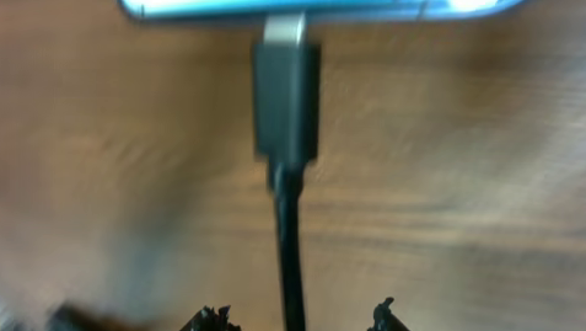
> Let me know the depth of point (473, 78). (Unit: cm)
23.7 cm
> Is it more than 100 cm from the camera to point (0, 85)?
No
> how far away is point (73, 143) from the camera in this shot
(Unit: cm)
47.7 cm
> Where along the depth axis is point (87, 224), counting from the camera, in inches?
18.0 in
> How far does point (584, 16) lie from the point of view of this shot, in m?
0.209 m
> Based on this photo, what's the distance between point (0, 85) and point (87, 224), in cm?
29.2 cm
